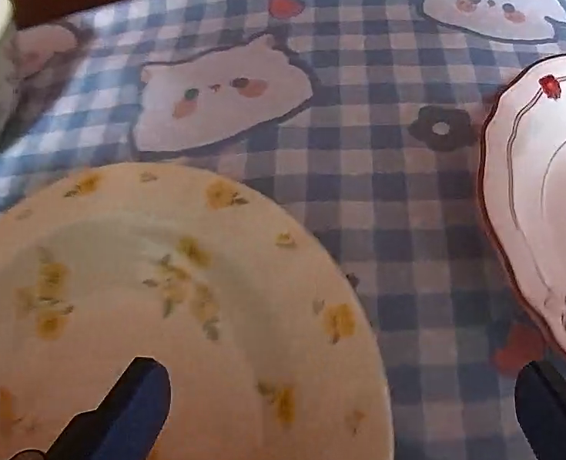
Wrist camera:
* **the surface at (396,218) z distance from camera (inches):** 8
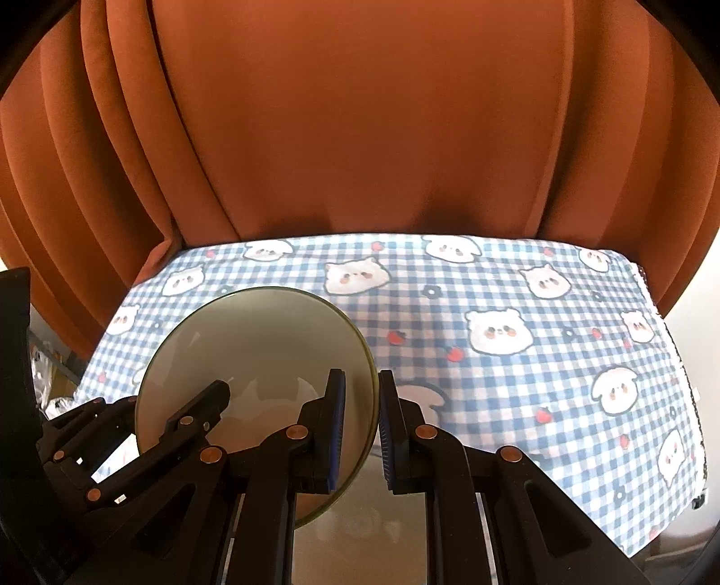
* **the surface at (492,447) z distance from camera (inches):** 10
